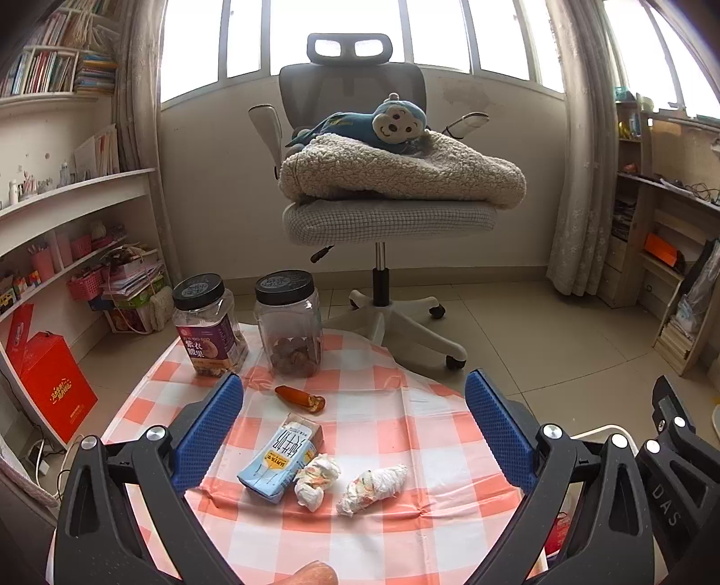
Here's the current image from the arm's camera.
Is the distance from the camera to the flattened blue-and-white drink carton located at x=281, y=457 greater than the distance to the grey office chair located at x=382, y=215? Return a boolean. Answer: False
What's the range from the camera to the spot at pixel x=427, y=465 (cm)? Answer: 28.9
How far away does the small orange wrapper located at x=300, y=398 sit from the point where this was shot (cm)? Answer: 38.6
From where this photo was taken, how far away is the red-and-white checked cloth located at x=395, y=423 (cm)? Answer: 35.4
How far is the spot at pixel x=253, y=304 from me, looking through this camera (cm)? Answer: 127.4
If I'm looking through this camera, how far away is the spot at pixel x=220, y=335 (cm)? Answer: 40.9
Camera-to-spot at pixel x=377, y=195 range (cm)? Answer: 51.7
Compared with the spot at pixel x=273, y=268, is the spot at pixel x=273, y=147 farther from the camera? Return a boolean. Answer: False
